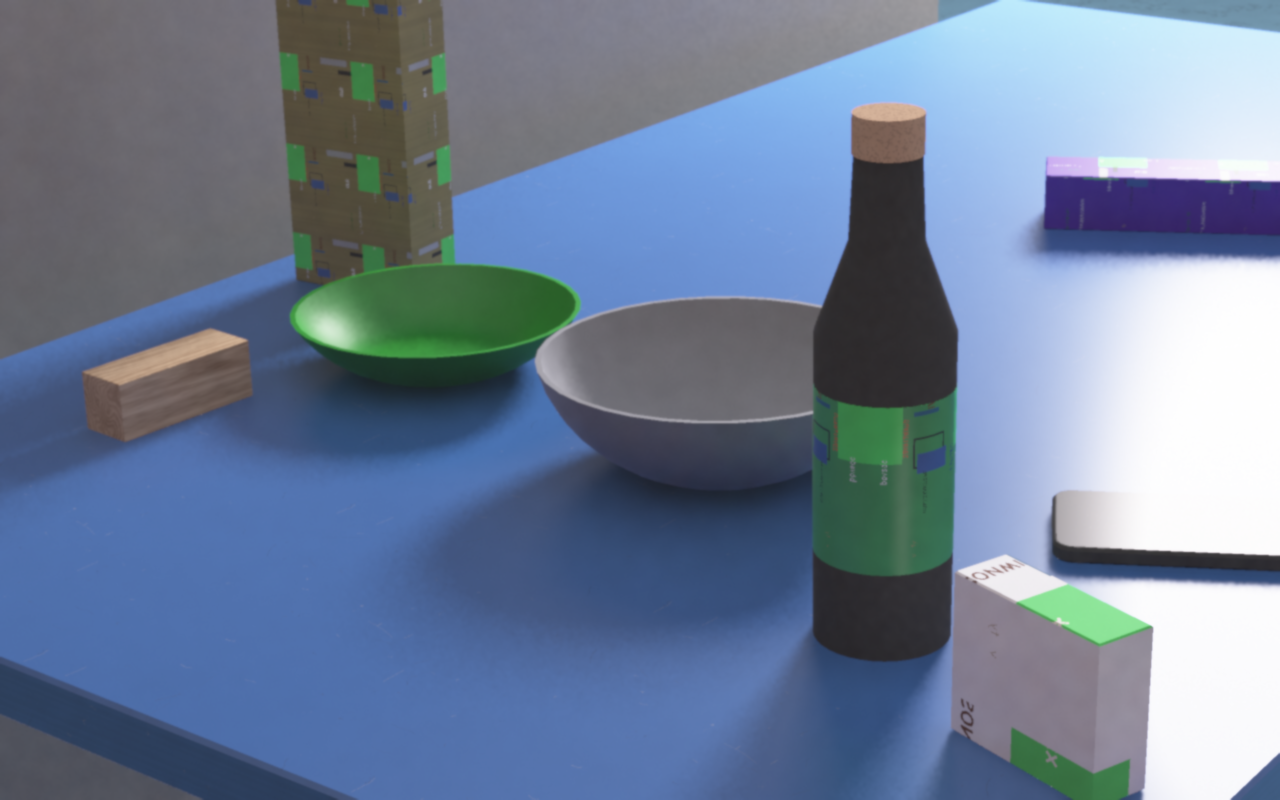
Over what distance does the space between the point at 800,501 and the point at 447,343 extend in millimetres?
296

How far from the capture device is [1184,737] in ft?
3.281

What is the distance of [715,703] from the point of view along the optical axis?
103.5 centimetres

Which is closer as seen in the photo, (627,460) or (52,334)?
(627,460)

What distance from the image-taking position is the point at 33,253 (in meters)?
1.550

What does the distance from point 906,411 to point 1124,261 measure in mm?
582

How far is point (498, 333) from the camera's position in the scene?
4.766 ft

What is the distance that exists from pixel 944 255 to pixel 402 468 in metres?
0.457

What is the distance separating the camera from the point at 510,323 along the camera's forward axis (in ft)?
4.775

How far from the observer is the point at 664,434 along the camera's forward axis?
1.185m

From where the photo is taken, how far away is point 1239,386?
1362 millimetres

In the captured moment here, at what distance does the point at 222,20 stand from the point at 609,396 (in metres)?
0.480

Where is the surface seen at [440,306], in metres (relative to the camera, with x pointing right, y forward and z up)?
(-0.117, 1.475, 0.055)

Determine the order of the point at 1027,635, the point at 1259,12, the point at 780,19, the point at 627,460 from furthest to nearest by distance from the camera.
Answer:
the point at 1259,12, the point at 780,19, the point at 627,460, the point at 1027,635

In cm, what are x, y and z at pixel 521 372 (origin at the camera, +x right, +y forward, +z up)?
(-6.6, 140.7, 1.5)

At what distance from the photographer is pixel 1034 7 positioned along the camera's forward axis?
7.407ft
